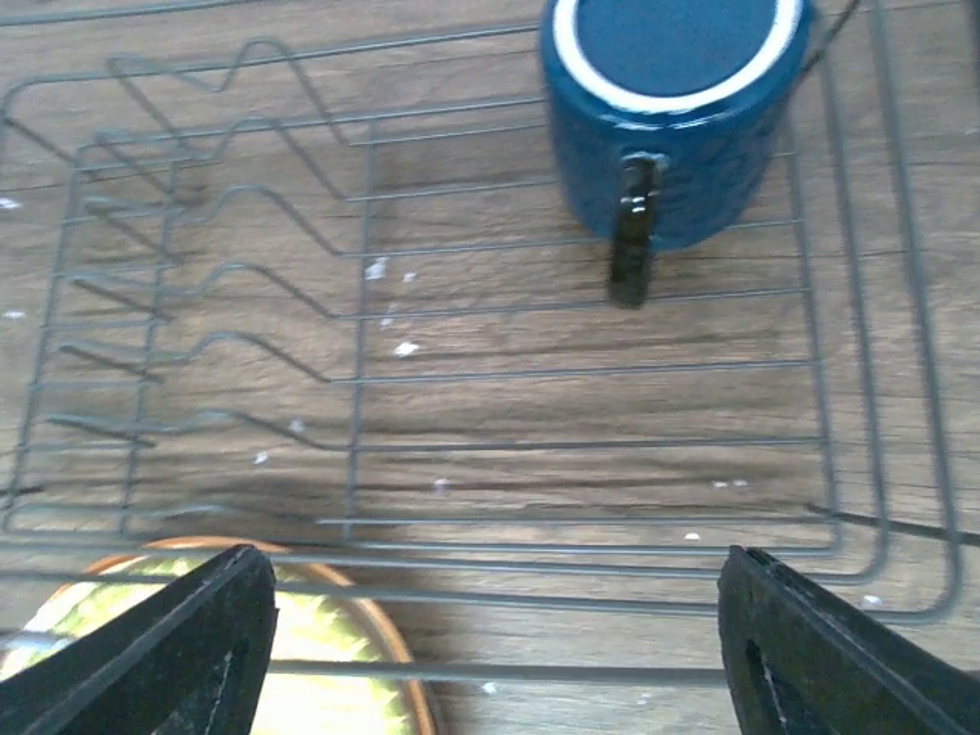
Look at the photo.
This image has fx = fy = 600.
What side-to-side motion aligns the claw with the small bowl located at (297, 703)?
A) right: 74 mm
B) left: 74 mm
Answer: B
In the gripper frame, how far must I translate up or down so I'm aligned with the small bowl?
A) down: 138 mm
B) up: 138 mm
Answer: A
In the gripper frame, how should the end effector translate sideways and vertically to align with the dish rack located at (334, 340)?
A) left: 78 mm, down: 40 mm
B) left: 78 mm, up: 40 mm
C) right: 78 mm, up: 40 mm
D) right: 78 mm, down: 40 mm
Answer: A
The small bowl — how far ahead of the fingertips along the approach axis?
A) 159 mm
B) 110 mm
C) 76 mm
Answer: C
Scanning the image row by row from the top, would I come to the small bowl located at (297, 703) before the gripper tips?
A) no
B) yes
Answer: A
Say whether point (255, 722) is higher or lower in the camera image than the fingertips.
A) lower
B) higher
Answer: A
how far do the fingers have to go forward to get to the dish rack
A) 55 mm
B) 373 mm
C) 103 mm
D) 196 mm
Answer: D
